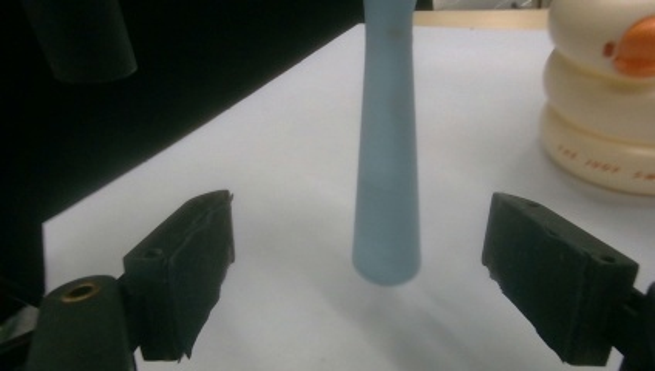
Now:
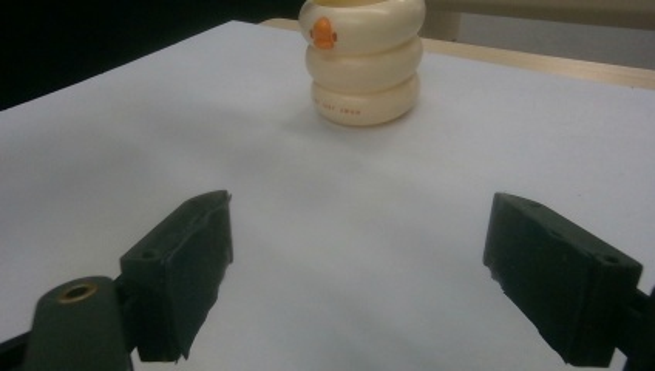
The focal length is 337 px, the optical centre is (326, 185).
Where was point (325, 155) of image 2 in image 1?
hidden
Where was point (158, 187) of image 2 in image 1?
[334, 301]
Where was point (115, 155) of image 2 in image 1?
[264, 232]
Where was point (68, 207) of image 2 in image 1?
[222, 322]
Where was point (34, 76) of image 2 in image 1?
[169, 114]
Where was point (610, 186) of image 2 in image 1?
out of view
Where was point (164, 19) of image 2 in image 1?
[286, 33]
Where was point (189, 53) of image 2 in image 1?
[321, 72]
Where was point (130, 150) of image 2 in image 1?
[282, 225]
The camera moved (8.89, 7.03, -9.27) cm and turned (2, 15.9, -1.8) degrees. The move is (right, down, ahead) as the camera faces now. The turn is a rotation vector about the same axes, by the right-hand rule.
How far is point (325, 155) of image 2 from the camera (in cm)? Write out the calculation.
In image 1: hidden, so can't triangulate
Depth: about 28.4 cm
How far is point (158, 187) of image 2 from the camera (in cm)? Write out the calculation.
In image 1: (334, 301)
Lens distortion: small
With the camera's turn undone = (334, 301) rotated by (-2, -15.9, 1.8) degrees = (234, 317)
Shift in y = 317 - 187 = 130 px
Pixels from centre = 317 - 185 = 132 px
Depth = (focal length * move down - pixels from centre * move ahead) / shift = (337 * 7.03 - 132 * (-9.27)) / 130 = (2369.11 - (-1223.64)) / 130 = 3592.75 / 130 = 27.6 cm
